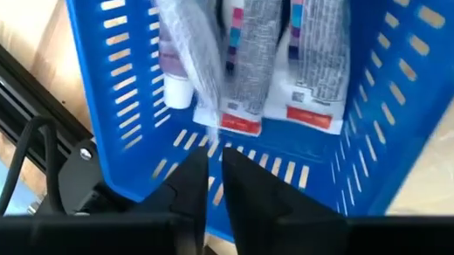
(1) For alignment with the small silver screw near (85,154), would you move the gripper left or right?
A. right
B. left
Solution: B
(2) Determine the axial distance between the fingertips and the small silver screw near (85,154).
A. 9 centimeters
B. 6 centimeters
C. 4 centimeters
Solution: A
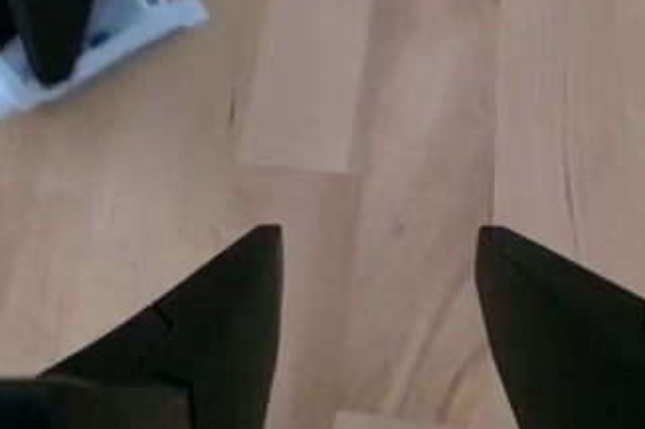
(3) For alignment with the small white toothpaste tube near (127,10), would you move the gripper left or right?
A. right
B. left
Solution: B
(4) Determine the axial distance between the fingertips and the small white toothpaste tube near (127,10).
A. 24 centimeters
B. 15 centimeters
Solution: B
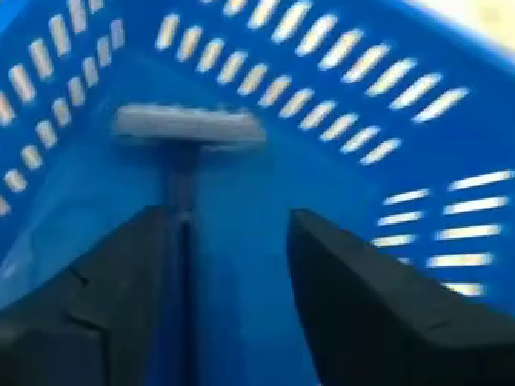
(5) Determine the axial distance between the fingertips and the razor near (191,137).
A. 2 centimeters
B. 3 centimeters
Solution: B
